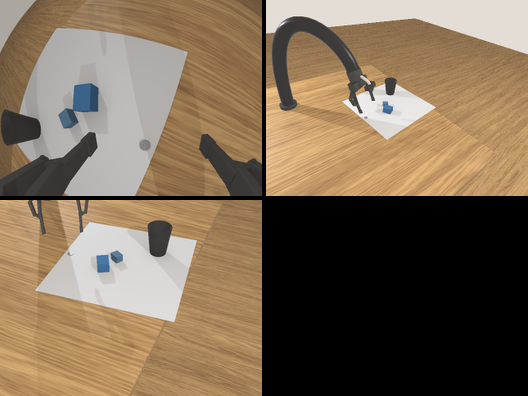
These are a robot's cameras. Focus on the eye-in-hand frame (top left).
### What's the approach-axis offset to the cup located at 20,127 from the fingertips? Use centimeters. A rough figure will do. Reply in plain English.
The gripper's remaining advance to be level with the cup located at 20,127 is 3 centimeters.

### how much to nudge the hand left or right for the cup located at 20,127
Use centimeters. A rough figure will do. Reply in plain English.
The TCP must translate sideways to align with the cup located at 20,127, by 27 centimeters to the left.

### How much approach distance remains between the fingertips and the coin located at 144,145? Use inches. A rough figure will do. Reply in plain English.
The approach-axis offset between the TCP and the coin located at 144,145 is 3 inches.

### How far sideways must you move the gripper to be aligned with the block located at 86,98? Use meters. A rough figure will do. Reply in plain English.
Compared with the fingertips, the block located at 86,98 sits off to the side by 0.11 meters to the left.

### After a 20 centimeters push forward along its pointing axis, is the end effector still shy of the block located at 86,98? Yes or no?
no

